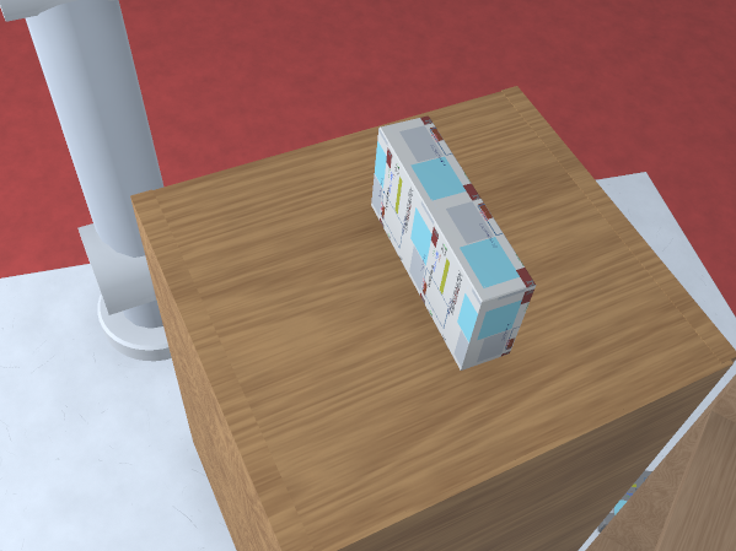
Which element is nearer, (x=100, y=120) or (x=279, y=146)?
(x=100, y=120)

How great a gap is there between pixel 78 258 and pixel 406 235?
1.78m

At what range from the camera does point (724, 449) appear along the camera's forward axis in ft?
1.65

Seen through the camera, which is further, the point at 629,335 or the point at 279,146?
the point at 279,146

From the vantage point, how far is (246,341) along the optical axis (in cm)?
58.0

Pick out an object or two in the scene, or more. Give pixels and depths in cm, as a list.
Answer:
- box (449, 243): 53.3 cm

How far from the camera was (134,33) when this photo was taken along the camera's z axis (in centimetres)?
274.7

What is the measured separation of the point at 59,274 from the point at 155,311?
196mm

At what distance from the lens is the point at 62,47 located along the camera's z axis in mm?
771

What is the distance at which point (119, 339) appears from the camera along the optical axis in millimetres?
1047

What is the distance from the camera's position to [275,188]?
66.6cm

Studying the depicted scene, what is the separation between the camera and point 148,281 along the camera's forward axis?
0.96 m

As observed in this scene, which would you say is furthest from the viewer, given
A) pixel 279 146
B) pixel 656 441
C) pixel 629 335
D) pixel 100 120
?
pixel 279 146

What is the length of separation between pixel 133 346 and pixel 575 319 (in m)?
0.63

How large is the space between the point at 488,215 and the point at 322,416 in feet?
0.57

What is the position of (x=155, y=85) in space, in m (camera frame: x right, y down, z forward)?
(-0.657, -0.590, 2.609)

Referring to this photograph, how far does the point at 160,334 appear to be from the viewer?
1054 millimetres

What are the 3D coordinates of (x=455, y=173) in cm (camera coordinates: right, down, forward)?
(6.0, -7.0, 57.0)
